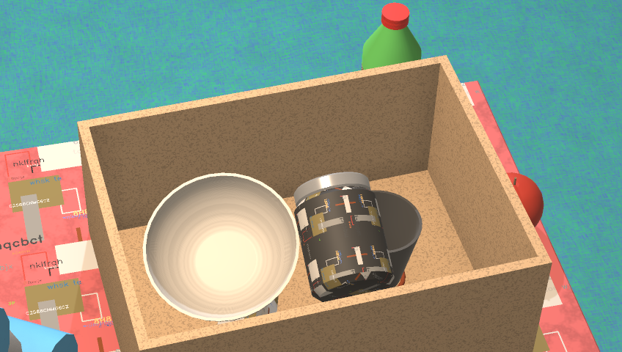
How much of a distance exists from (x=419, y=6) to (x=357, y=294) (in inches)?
64.66

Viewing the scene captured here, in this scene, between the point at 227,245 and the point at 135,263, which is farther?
the point at 135,263

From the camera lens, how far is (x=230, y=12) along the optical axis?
3.107m

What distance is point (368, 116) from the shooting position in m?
1.743

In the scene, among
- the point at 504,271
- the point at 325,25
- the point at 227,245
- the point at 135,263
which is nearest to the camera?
the point at 504,271

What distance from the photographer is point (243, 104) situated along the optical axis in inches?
65.92

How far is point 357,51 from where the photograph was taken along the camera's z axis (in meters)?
3.040

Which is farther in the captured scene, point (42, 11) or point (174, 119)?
point (42, 11)

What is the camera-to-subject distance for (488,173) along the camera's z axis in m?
1.631

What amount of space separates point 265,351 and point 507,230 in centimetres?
28.4

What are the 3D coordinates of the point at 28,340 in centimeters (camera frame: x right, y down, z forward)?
(-25.5, 14.9, 145.4)

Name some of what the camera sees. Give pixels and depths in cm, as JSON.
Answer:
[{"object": "jar", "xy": [342, 236], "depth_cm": 152.7}]

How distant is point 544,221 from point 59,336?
144.0 centimetres

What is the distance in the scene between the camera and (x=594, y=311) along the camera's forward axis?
8.628 ft

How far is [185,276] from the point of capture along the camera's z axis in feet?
5.292

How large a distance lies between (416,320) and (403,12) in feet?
1.230

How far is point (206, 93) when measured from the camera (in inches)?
116.17

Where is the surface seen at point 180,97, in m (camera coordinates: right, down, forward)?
(-0.240, -0.144, 2.942)
